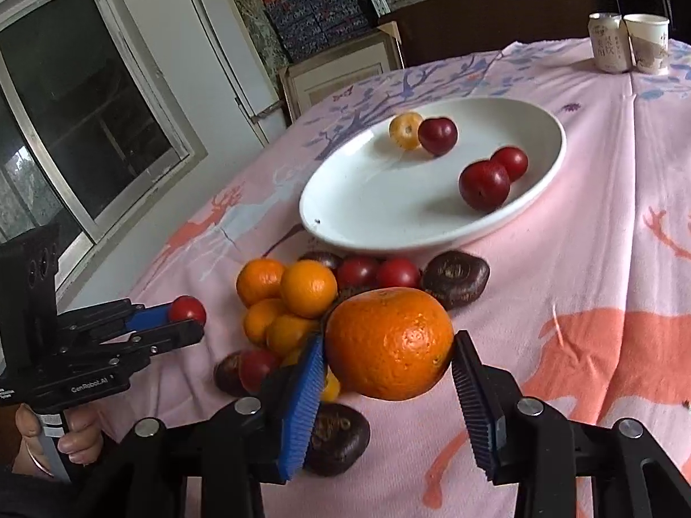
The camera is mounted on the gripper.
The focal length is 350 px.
Query: If x runs from the photo's left edge rightward, is the orange near x=386, y=340's x minus the red tomato near x=187, y=306's x negative?
Result: No.
Query: Which way should the camera turn, right or left, for the paper cup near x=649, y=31 to still be visible after whatever is at the centre of the current view has left the frame?
Result: Right.
Query: When the paper cup and the orange near x=386, y=340 are slid together sideways, which edge of the paper cup makes contact, left or right?
Result: Left.
Query: With only the camera's flash lighting them and equally reflective surfaces, which should I tell someone will look dimmer, the orange near x=386, y=340 or the paper cup?
Result: The paper cup.
